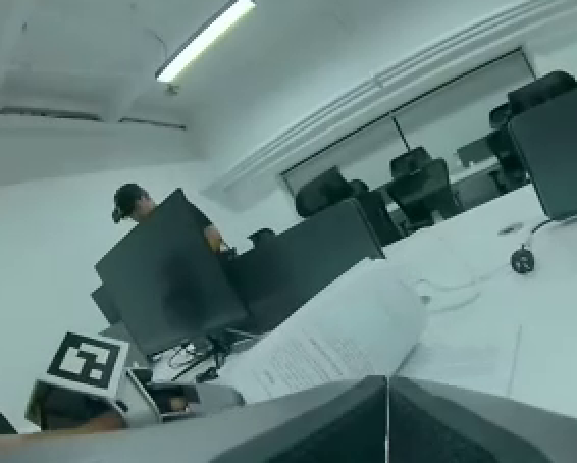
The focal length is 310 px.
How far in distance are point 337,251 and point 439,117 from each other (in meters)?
3.33

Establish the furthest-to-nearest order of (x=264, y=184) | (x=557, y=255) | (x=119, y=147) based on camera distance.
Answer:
(x=264, y=184), (x=119, y=147), (x=557, y=255)

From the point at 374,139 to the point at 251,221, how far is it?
2.05 m

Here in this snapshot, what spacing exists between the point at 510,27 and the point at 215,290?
3562 mm

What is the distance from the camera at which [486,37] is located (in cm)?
236.7

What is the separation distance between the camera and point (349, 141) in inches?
152.70

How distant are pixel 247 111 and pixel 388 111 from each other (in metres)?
1.78

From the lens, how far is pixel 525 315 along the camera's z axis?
0.32 metres

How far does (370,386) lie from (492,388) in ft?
0.80

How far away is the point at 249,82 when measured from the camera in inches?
149.08

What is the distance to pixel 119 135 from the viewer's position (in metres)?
3.74

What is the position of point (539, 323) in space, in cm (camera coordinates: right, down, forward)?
(29.8, 11.9, 28.5)

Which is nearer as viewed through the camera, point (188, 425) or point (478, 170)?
point (188, 425)

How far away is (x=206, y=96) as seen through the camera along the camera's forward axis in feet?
13.69

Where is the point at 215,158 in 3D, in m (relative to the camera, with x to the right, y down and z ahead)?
(-1.049, -1.012, 4.408)

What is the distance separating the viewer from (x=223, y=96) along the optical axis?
4048 millimetres

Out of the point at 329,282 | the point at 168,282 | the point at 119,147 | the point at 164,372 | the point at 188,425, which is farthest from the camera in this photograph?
the point at 119,147

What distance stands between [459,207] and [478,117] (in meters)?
1.55

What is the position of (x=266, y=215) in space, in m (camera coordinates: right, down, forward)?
(-0.317, -0.225, 4.421)

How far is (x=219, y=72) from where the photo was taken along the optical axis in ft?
12.75

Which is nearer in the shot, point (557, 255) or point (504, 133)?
point (557, 255)

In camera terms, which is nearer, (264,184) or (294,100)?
(294,100)

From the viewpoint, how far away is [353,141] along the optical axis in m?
3.85
